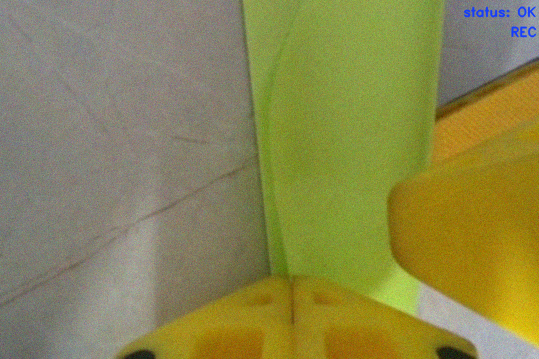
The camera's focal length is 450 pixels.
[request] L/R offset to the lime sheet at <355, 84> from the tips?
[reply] Right 1.5 centimeters
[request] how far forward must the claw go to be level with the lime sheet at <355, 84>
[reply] 3.4 centimeters
